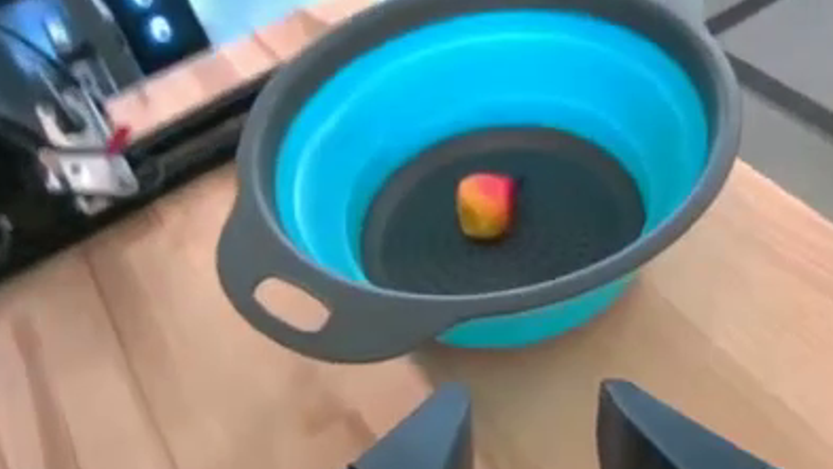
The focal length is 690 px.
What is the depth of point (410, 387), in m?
0.475
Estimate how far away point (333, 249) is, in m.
0.308
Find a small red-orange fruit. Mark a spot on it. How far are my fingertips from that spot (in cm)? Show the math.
Where the fingertips would meet: pixel (551, 421), depth ≈ 10.9 cm
Small red-orange fruit: pixel (486, 200), depth ≈ 31.9 cm
Ahead = object depth - fingertip depth = 31.9 - 10.9 = 21.0 cm
Right of the fingertips ≈ -1.0 cm
Down from the fingertips ≈ -6.6 cm
Straight-line distance = sqrt(ahead^2 + right^2 + down^2) = sqrt(21.0^2 + (-1.0)^2 + (-6.6)^2) = 22.0 cm
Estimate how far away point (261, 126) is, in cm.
29.3
